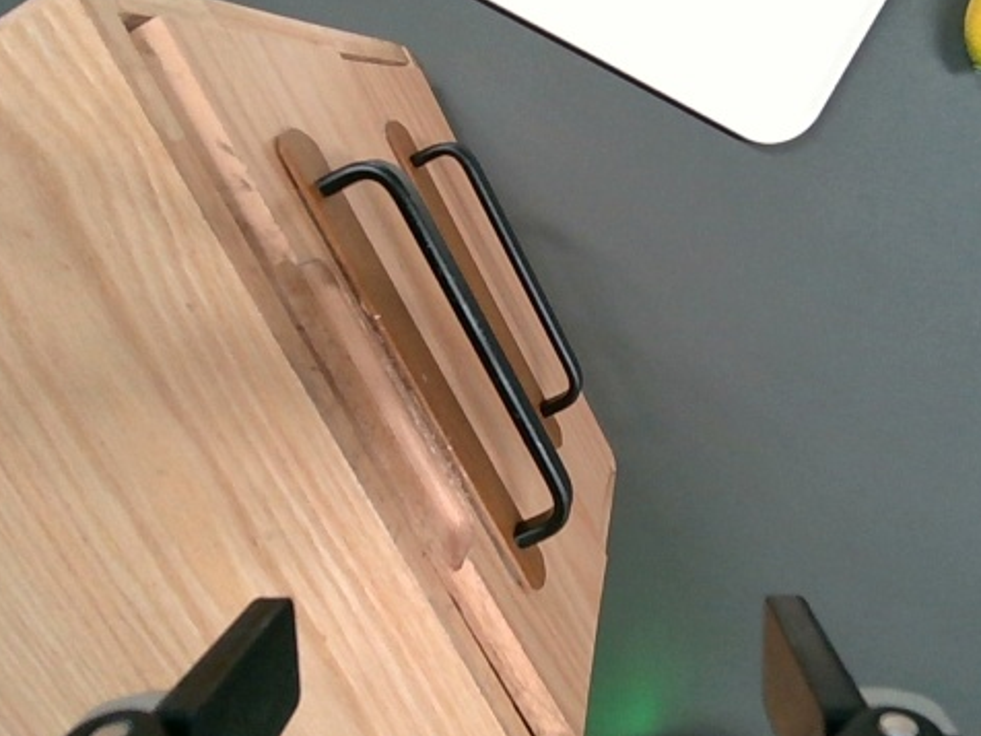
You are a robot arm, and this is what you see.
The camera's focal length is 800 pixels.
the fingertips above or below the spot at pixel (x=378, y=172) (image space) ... Below.
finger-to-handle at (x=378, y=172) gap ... 7 inches.
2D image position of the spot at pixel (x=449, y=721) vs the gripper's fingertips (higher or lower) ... Lower.
